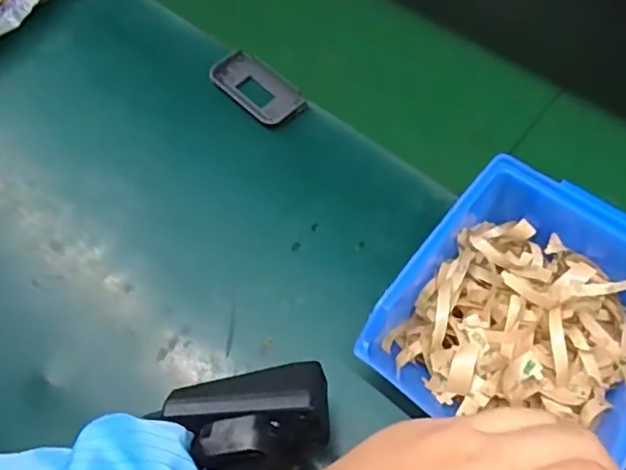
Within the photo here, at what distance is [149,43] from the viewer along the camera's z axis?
436 mm

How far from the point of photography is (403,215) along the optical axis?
36.4 cm

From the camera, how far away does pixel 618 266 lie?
0.303m

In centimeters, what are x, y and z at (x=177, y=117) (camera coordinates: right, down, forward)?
(-9.9, -8.6, 40.9)

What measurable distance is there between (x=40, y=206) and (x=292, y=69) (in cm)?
20.3

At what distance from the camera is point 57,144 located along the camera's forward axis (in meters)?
0.400

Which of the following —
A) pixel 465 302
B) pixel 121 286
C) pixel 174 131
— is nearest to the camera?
pixel 465 302

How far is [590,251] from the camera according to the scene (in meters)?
0.314

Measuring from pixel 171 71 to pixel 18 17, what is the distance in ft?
0.417

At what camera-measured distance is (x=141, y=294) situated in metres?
0.346

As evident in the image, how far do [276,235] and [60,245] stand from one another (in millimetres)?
141

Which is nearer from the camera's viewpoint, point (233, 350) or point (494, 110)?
point (233, 350)

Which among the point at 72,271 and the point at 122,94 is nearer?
the point at 72,271

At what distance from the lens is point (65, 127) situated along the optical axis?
0.407 meters

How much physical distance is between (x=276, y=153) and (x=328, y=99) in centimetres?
6.1

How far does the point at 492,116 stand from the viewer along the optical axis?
0.415 metres

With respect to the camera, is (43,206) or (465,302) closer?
(465,302)

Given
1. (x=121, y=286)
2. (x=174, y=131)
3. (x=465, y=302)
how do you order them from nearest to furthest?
(x=465, y=302) → (x=121, y=286) → (x=174, y=131)

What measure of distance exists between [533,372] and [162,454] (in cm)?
17.4

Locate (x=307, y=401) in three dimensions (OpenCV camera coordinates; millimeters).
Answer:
(-2, 69, 238)

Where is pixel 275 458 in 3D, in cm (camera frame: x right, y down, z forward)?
(-1.5, 9.0, 23.3)

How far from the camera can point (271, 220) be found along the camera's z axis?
36.5 centimetres

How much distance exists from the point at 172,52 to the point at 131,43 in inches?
1.48
